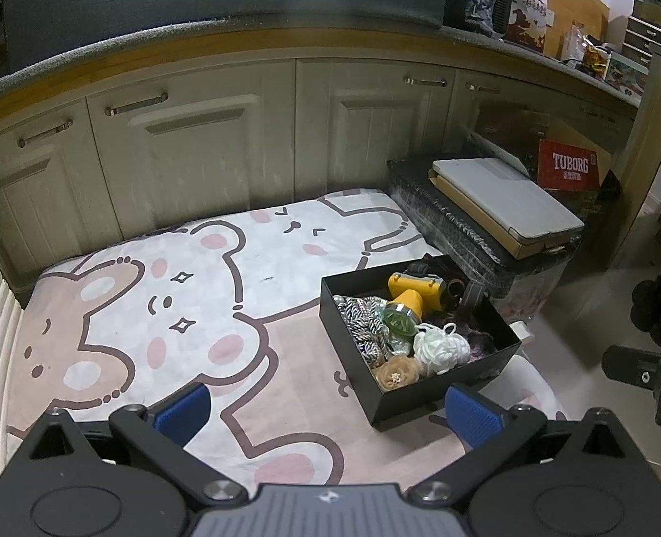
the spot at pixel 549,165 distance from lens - 26 in
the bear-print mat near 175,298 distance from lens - 19 in
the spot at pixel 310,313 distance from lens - 19 in
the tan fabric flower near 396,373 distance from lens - 14 in
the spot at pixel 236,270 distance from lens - 21 in
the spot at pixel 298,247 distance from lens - 24 in
